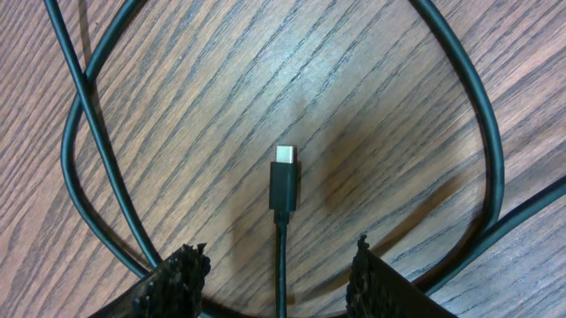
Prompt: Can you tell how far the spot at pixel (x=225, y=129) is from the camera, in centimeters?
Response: About 13.0 centimeters.

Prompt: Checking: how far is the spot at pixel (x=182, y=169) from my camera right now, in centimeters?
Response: The depth is 13.6 centimeters.

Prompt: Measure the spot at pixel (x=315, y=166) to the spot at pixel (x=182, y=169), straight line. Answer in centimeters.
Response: About 6.3 centimeters.

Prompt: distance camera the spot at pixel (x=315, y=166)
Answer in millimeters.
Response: I'd estimate 124 millimeters.

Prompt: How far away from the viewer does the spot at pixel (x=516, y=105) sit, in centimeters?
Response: Roughly 10.7 centimeters from the viewpoint.

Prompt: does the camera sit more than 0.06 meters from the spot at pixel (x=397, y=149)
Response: Yes.

